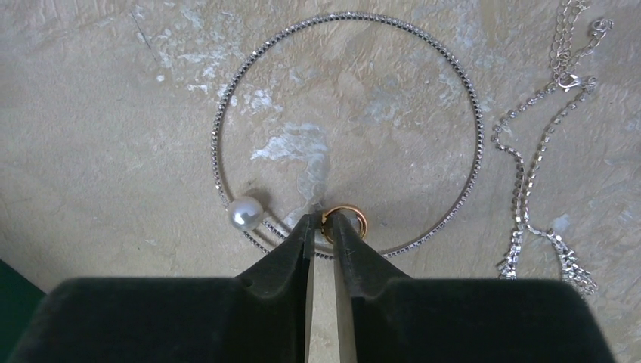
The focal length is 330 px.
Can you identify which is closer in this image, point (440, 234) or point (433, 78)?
point (433, 78)

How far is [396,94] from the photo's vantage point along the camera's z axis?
13.2cm

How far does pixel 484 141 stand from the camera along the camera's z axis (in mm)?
137

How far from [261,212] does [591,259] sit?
6.16 inches

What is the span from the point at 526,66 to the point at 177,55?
0.138 metres

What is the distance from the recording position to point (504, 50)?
125mm

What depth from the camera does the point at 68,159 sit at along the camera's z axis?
147 millimetres

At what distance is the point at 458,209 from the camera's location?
0.148 metres

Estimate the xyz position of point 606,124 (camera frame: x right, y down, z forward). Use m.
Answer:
(0.115, -0.026, 0.133)

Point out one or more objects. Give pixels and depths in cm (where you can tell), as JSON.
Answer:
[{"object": "thin hoop", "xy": [481, 139]}, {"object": "table", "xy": [114, 113], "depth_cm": 13.9}, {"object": "silvery chain", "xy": [522, 170]}, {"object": "gold ring", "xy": [348, 208]}]

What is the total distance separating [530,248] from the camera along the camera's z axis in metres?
0.153

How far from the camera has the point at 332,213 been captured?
0.151 metres

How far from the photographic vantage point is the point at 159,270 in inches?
6.53

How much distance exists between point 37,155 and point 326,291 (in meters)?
0.149

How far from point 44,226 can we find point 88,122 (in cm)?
6.2

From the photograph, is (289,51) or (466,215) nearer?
(289,51)

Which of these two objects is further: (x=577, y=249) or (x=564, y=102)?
(x=577, y=249)

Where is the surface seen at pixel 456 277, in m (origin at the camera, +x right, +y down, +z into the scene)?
(0.064, 0.044, 0.160)
